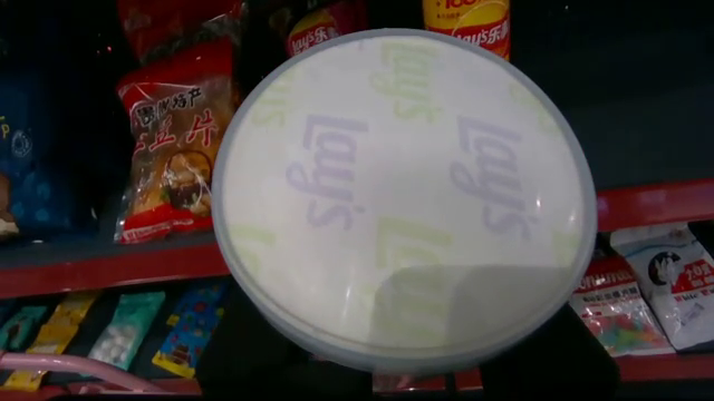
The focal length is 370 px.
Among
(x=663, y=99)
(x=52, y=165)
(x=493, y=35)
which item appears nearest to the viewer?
(x=493, y=35)

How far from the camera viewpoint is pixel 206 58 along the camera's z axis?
48.6cm

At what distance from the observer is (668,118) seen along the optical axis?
0.37 metres

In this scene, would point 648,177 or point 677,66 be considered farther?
point 677,66

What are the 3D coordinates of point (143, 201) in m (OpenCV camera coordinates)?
(-0.266, -0.006, 0.443)

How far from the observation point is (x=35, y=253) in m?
0.50

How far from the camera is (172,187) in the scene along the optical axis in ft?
1.41

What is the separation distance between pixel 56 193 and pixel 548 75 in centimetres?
68.8

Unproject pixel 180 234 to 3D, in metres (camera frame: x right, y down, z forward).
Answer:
(-0.215, 0.034, 0.433)

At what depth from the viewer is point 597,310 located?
2.052ft

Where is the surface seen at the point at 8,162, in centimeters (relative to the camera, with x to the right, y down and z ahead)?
(-47.6, -6.0, 48.5)

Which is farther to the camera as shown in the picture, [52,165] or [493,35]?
[52,165]

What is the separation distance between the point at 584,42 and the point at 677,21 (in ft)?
0.38

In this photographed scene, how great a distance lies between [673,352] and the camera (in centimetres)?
58.7

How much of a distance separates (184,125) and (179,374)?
1.861 feet

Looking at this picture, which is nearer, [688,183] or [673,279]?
[688,183]

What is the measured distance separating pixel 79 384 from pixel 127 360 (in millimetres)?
122

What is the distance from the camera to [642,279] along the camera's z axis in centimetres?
63.5

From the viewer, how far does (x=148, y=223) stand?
0.44m

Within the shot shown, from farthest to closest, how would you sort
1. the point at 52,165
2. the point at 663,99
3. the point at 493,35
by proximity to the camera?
1. the point at 52,165
2. the point at 663,99
3. the point at 493,35

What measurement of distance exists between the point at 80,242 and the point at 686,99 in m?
0.76

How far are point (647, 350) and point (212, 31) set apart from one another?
0.84 m

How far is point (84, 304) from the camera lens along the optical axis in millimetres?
944
